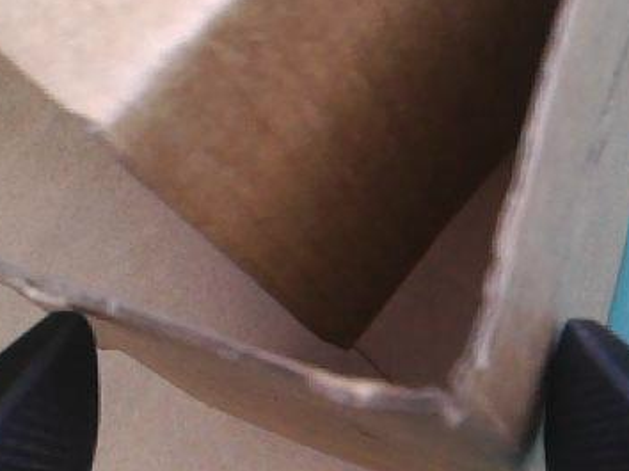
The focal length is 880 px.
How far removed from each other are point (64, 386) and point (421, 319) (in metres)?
0.16

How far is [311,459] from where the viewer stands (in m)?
0.26

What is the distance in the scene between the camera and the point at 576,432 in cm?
11.2

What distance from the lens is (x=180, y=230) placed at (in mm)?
295

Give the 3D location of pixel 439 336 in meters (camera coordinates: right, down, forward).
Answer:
(0.036, 0.029, 0.257)

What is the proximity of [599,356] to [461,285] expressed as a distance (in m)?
0.15

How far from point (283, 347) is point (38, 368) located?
0.17 m

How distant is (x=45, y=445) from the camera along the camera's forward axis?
10.4 centimetres

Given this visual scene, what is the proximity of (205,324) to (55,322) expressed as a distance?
16.8cm

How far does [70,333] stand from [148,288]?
0.602ft

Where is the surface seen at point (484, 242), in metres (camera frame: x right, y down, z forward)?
(0.050, 0.002, 0.259)

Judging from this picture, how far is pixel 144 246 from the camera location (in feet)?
0.97

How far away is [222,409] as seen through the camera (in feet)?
0.88

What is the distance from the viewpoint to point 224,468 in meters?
0.27

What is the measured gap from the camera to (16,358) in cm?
10.4

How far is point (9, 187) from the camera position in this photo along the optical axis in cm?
32.2

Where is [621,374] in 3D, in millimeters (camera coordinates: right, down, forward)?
(35, 16, 103)
